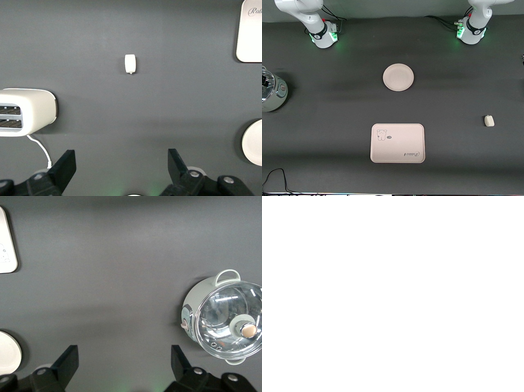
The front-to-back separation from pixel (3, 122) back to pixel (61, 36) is 3.6 in.
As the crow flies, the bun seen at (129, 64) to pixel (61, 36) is 10.9 in.
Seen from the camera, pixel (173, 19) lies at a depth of 22.1 in.
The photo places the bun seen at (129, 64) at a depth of 21.9 in.
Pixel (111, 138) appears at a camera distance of 25.3 in.
